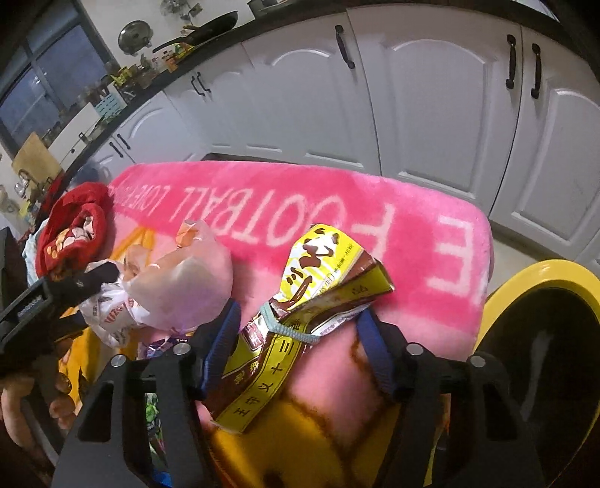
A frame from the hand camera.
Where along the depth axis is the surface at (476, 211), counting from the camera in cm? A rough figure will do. 12cm
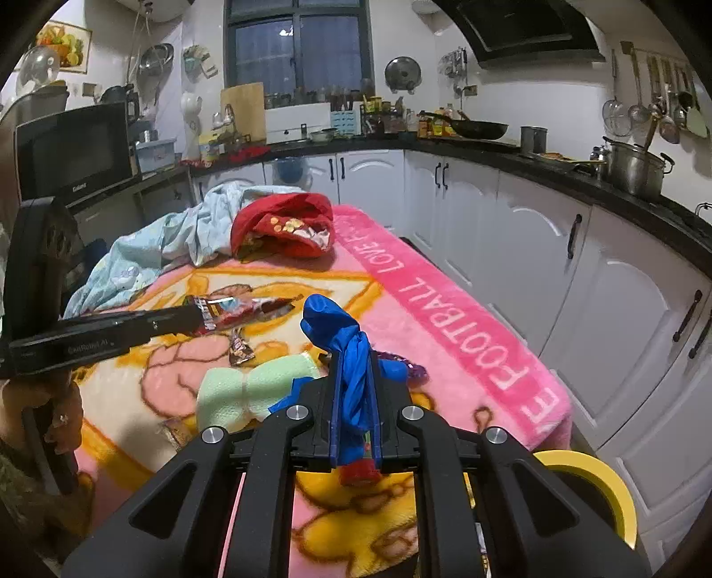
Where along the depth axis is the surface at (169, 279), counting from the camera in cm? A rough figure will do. 49cm
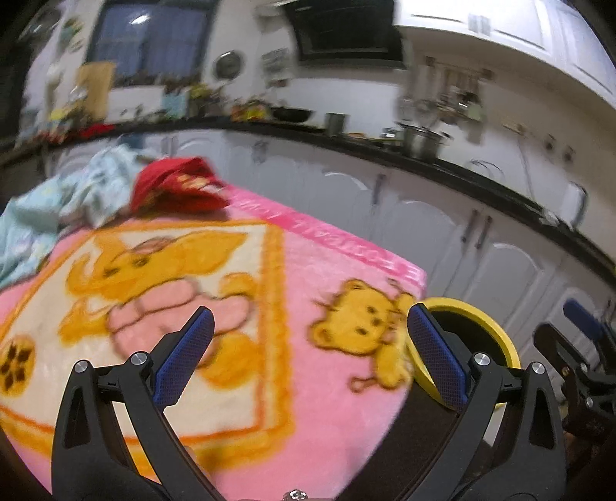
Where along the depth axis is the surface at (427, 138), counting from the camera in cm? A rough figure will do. 97cm
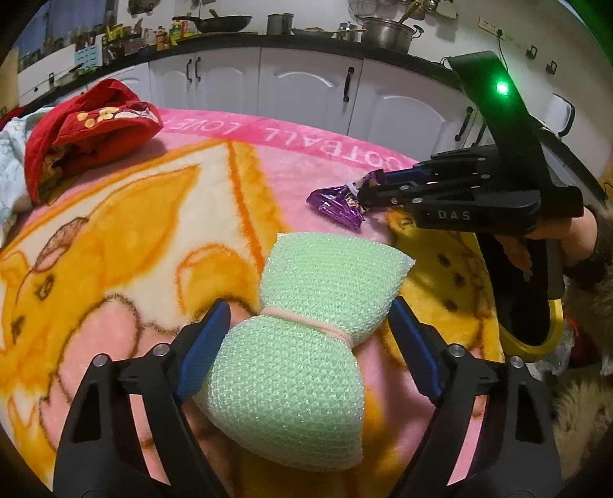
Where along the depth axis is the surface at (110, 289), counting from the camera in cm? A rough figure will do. 12cm
